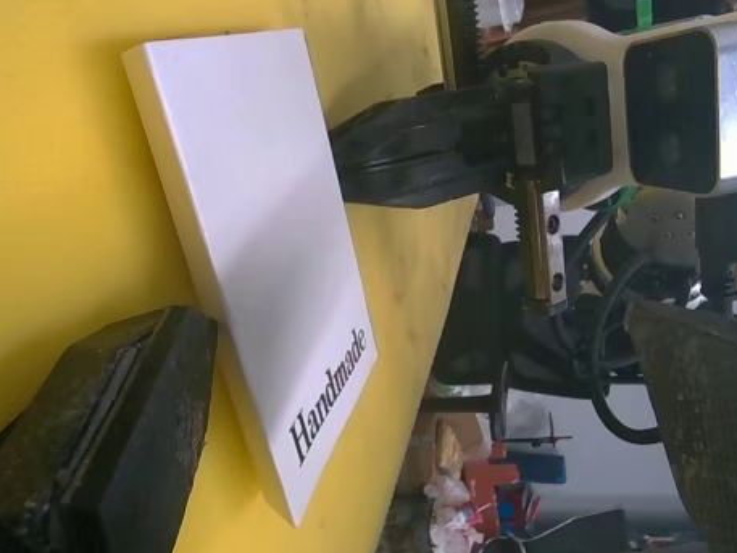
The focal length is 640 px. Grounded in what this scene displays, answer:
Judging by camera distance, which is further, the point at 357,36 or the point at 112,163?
the point at 357,36

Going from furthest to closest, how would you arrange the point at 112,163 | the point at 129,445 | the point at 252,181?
the point at 252,181, the point at 112,163, the point at 129,445

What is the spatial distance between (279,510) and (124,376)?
54 mm

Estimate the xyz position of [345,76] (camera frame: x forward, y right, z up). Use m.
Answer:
(0.207, -0.008, 0.066)

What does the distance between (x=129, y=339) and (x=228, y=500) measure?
0.046 m

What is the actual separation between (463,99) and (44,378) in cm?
14.8

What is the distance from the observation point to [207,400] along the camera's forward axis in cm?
8.9

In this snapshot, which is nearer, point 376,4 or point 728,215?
point 728,215

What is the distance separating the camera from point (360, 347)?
0.519 ft

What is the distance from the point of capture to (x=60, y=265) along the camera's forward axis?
0.262ft

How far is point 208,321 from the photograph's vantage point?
0.091 m

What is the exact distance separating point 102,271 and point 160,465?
0.029 metres

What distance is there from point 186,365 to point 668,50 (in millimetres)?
148

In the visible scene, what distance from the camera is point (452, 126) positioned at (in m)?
0.187

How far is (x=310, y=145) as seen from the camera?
14.1 centimetres

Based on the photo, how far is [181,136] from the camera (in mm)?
95

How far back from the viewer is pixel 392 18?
0.275m

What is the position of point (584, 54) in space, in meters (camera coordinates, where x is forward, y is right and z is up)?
(0.200, 0.068, 0.071)

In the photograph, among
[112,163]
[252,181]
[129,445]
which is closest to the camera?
[129,445]

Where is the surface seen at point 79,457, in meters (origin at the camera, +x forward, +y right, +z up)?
(0.061, -0.028, -0.017)

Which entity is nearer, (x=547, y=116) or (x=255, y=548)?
(x=255, y=548)

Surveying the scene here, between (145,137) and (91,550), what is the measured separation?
0.062 meters

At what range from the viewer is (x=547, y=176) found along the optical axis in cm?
19.5
